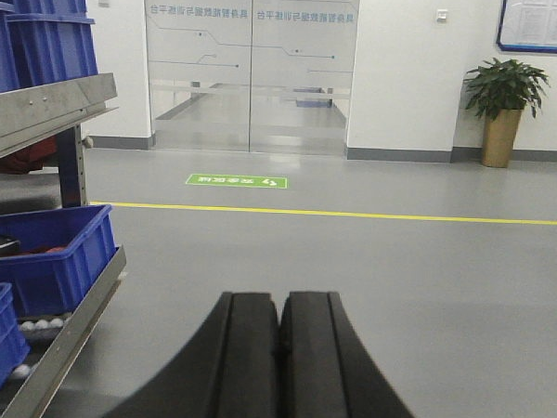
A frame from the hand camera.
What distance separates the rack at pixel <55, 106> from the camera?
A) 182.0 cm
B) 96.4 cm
B
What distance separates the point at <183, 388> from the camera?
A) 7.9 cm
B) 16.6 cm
A
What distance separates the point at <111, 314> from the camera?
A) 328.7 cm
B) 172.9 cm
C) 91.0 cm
B
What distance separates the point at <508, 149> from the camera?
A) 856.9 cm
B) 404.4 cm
B
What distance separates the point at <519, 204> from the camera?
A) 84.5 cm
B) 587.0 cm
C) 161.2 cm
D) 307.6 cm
D
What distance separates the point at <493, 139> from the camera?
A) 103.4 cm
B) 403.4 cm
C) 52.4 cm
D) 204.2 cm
B
